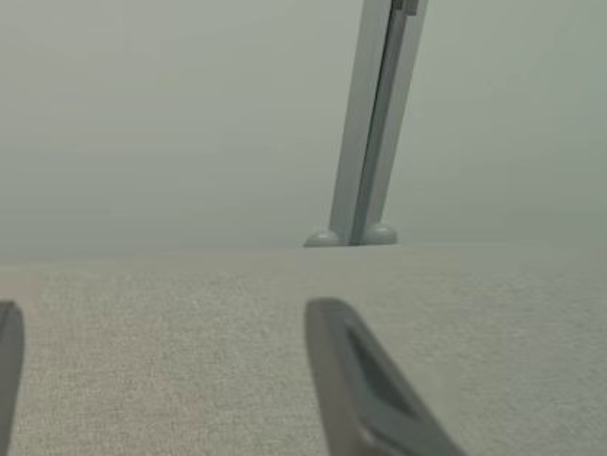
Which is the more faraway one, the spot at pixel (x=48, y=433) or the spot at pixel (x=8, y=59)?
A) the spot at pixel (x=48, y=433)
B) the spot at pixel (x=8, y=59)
B)
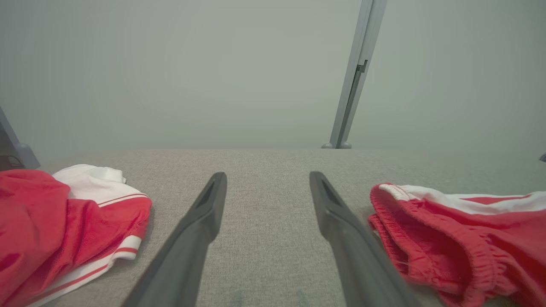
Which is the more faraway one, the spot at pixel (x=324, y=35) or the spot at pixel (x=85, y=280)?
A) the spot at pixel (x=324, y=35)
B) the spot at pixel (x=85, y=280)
A)
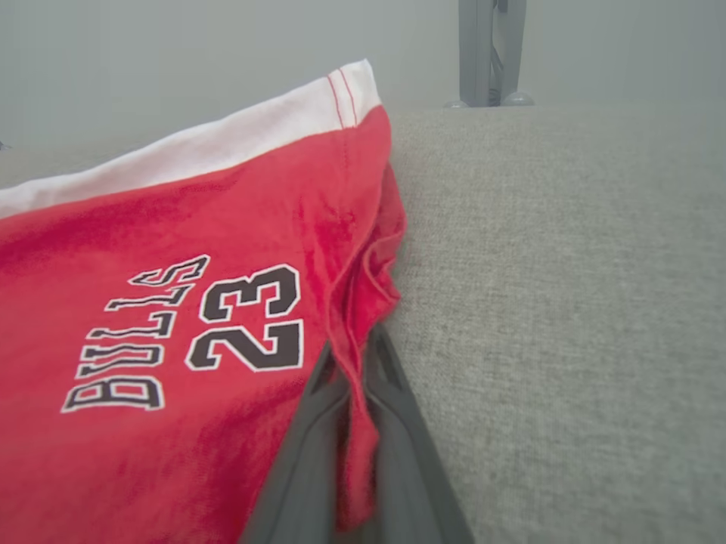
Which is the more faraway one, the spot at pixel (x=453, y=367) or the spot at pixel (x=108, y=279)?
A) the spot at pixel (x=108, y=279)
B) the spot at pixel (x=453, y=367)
A)
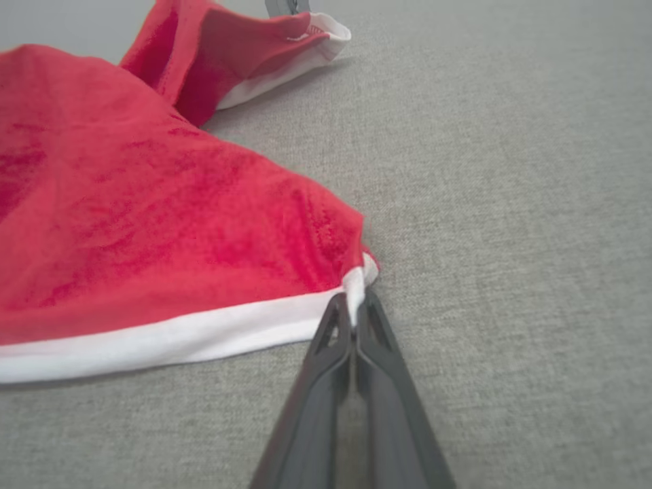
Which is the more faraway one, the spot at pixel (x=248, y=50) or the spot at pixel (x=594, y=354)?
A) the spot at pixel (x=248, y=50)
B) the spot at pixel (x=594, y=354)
A)
